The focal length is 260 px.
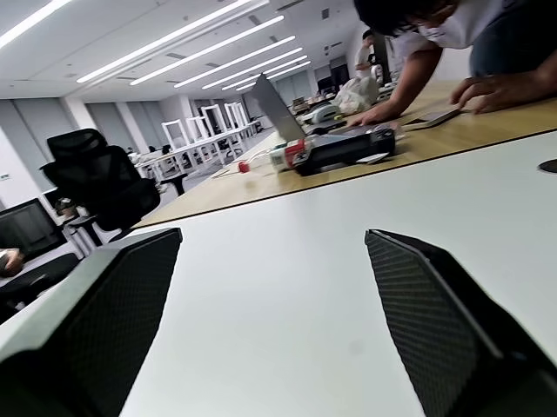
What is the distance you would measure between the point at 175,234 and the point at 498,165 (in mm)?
370

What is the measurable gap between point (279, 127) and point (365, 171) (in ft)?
1.472

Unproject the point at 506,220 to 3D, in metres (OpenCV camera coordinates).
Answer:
(0.184, -0.002, 0.214)

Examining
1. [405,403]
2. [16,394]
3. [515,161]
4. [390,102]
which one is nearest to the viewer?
[16,394]

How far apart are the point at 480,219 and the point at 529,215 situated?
32mm

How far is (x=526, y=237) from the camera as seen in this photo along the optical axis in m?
0.188

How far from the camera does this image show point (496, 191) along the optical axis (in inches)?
10.18

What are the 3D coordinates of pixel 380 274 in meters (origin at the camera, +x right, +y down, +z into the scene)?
(0.035, 0.018, 0.090)

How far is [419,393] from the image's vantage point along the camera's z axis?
68mm

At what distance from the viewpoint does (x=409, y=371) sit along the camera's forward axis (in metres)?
0.073

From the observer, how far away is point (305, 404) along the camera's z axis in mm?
131

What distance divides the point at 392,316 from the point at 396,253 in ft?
0.069

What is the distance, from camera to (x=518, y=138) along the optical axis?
370mm

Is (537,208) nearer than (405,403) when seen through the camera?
No

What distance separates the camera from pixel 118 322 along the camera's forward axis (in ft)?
0.208

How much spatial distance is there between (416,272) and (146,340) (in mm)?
75

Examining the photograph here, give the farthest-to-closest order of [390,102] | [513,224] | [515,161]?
1. [390,102]
2. [515,161]
3. [513,224]

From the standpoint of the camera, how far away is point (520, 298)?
0.147m

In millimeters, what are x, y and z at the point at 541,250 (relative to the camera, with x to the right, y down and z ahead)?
(173, 19, 173)

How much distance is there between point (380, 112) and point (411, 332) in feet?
3.050

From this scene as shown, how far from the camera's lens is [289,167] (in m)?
0.626

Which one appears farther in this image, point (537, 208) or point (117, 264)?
point (537, 208)

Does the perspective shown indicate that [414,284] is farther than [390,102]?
No
